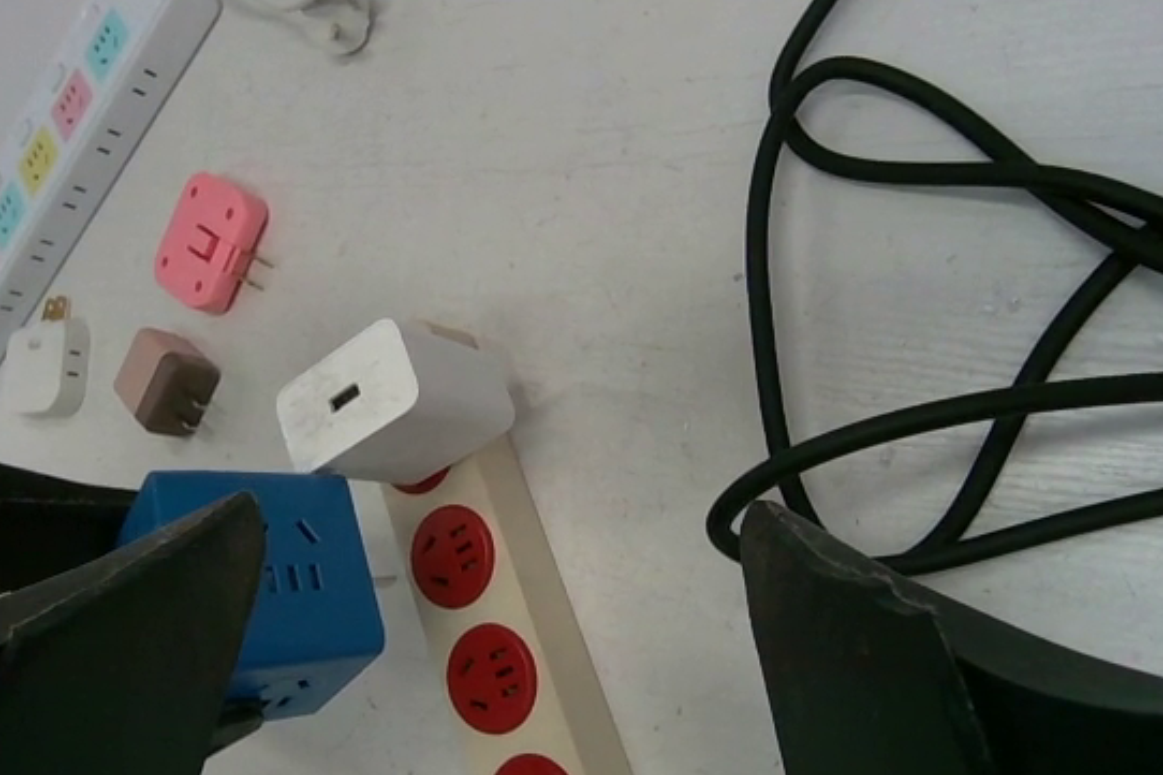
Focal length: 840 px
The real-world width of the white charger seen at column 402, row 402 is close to 72mm.
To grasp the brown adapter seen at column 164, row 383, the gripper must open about 50mm.
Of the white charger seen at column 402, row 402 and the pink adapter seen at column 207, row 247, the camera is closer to the white charger.
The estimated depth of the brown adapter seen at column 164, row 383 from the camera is 412mm.
